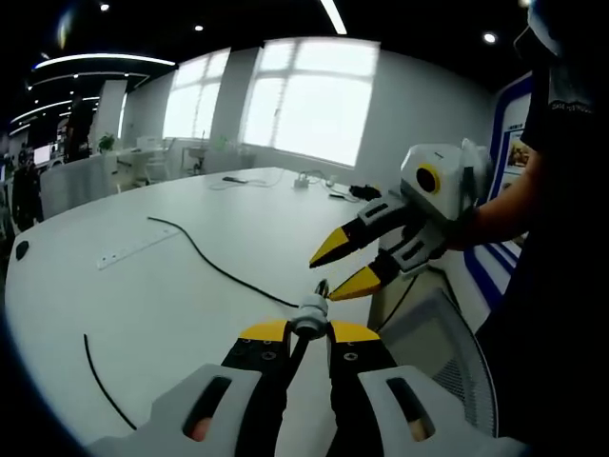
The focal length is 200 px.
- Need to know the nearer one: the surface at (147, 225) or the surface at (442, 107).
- The surface at (147, 225).
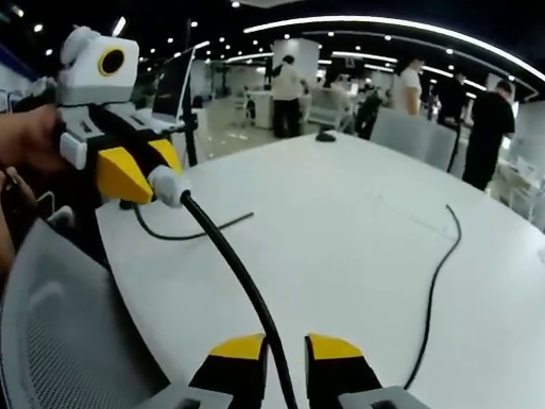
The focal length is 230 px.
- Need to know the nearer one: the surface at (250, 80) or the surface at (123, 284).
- The surface at (123, 284).
